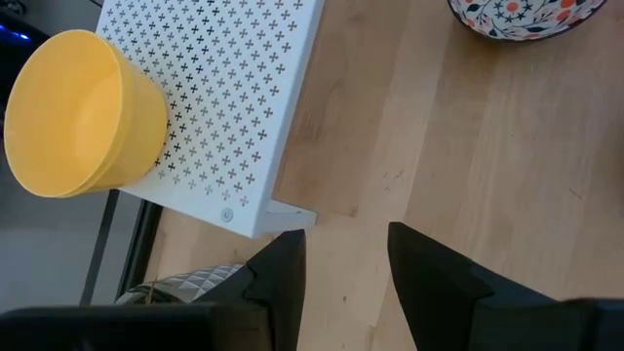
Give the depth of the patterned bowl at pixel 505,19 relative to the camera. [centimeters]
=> Relative to the camera, the patterned bowl at pixel 505,19 sits at a depth of 29.3 centimeters.
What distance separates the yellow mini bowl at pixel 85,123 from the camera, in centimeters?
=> Measured from the camera, the yellow mini bowl at pixel 85,123 is 26.2 centimeters away.
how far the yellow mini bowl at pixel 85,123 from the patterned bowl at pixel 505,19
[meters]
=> distance from the yellow mini bowl at pixel 85,123 to the patterned bowl at pixel 505,19 is roughly 0.387 meters
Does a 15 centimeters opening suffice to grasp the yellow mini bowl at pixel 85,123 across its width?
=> Yes.
